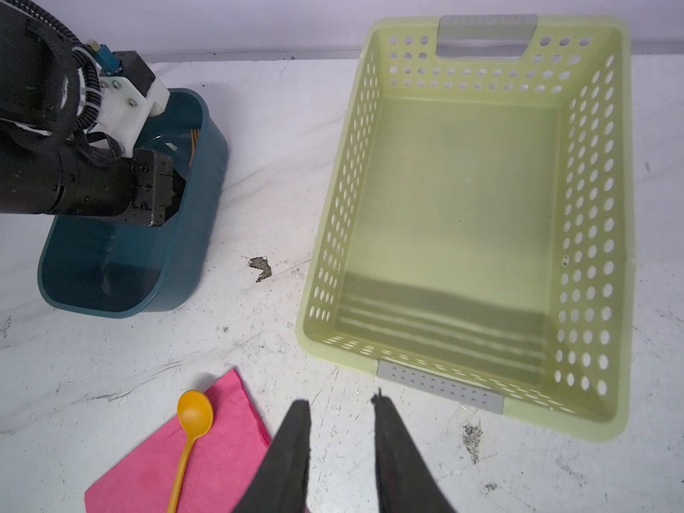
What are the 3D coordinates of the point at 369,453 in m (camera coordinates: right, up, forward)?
(0.024, -0.165, 0.264)

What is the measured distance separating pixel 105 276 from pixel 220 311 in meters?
0.166

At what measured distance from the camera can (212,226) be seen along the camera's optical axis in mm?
350

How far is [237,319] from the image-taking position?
12.45 inches

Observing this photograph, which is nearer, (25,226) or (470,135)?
(470,135)

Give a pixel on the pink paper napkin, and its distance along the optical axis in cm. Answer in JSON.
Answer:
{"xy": [207, 462], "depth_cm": 28.5}

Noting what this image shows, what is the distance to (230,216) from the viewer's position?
34.9 cm

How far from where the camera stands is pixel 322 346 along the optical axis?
0.689ft

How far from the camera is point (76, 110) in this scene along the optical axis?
0.190 metres

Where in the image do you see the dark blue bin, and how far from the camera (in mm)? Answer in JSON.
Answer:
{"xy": [194, 213], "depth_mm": 304}

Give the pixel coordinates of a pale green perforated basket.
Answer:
(465, 369)

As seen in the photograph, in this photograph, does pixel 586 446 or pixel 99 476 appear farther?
pixel 99 476

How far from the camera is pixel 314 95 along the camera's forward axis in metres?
0.366

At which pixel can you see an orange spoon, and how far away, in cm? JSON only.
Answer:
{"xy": [190, 431], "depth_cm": 29.0}

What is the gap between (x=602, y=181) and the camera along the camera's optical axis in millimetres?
220

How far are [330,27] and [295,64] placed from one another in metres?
0.062

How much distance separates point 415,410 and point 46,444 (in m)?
0.409

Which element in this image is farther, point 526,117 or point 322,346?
point 526,117

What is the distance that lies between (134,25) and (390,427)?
60.9cm

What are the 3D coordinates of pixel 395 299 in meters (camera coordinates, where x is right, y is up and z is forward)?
(0.053, -0.039, 0.287)

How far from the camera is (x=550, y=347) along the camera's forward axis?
249mm
